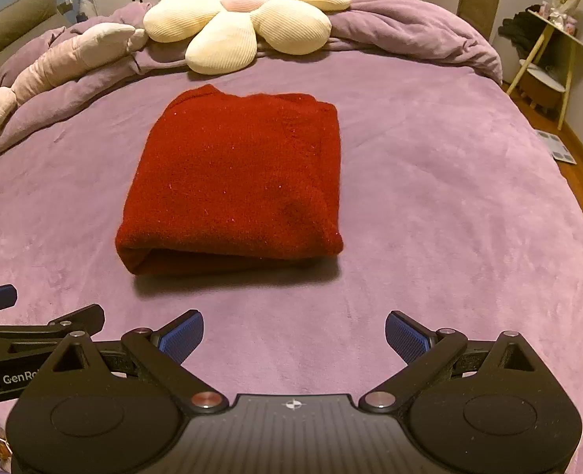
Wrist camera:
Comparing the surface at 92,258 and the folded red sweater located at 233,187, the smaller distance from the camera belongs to the folded red sweater located at 233,187.
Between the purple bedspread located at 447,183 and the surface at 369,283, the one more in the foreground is the surface at 369,283.
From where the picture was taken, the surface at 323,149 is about 322 millimeters away.
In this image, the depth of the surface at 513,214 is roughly 309 millimeters.
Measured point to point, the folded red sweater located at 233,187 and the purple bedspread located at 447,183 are 276 millimeters apart.
